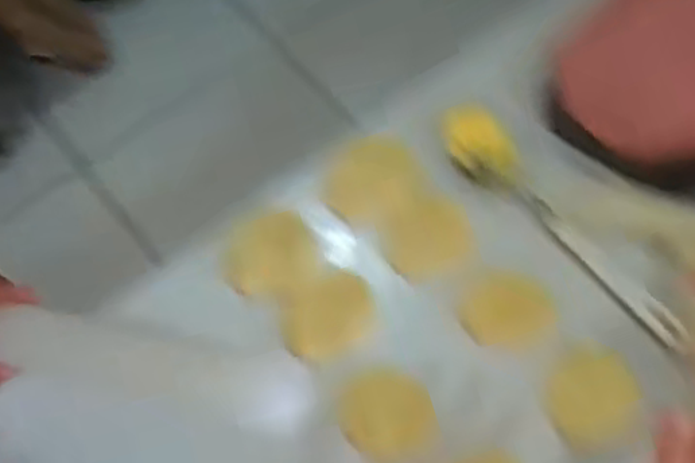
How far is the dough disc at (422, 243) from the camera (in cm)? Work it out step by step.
Edges: (390, 263), (467, 216)
Physical size ≈ 5.5 cm
Apparent size = √((467 − 390)² + (263 − 216)²) = 90 px
Focal length ≈ 900 px
Distance = focal length × physical size / apparent size = 900 × 5.5 / 90 = 55.0 cm
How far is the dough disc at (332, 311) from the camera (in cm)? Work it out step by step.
Edges: (280, 316), (374, 316)
Physical size ≈ 5.6 cm
Apparent size = 374 − 280 = 94 px
Distance = focal length × physical size / apparent size = 900 × 5.6 / 94 = 53.6 cm
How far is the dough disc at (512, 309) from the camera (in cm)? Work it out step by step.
Edges: (457, 309), (555, 309)
Physical size ≈ 5.7 cm
Apparent size = 555 − 457 = 98 px
Distance = focal length × physical size / apparent size = 900 × 5.7 / 98 = 52.3 cm
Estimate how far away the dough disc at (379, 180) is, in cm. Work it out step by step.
Edges: (334, 213), (403, 144)
Physical size ≈ 6.2 cm
Apparent size = √((403 − 334)² + (213 − 144)²) = 98 px
Distance = focal length × physical size / apparent size = 900 × 6.2 / 98 = 56.9 cm
